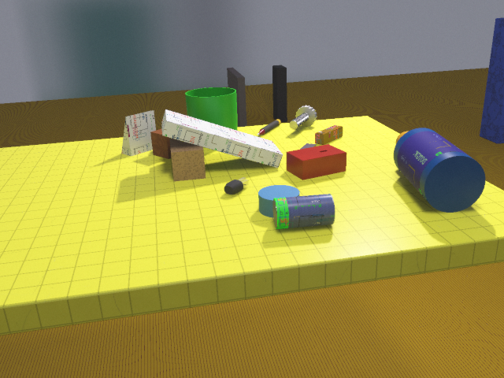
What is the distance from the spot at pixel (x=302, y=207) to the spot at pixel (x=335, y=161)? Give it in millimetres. 181 millimetres
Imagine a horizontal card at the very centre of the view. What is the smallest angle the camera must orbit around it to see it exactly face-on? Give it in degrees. 68 deg
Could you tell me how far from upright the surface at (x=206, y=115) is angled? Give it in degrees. 1 deg
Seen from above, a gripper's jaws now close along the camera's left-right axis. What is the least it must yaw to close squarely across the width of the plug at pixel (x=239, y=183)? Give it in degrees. 36 deg
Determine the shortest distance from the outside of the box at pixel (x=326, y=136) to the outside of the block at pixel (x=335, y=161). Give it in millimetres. 85 millimetres
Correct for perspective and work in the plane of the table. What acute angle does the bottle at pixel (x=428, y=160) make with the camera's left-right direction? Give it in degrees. 89 deg
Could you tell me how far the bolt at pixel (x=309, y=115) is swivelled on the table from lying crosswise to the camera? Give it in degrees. 64 deg
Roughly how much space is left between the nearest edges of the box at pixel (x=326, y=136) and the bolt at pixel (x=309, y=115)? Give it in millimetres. 51 millimetres
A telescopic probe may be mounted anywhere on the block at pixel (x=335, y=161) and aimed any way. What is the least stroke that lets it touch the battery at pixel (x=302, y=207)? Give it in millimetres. 117 millimetres
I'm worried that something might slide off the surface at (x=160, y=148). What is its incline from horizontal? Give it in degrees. 90 deg
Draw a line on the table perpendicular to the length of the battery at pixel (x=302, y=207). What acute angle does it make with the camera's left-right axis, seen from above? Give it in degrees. 85 deg
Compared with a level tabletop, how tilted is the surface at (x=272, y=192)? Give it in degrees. 0 deg
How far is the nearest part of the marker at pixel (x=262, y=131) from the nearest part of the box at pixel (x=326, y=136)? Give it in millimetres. 101 millimetres
